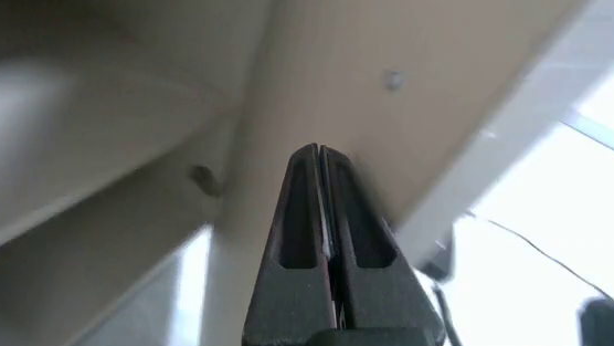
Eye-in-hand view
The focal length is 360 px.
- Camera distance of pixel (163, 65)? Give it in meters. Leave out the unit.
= 0.514
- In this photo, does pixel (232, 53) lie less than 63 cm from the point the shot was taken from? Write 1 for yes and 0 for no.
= 1
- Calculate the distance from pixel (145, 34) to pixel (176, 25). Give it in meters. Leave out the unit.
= 0.065
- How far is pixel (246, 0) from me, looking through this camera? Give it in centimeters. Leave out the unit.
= 42.6
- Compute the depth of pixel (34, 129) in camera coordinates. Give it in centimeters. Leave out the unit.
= 34.3
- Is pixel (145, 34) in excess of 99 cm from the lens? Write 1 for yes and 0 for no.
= 0
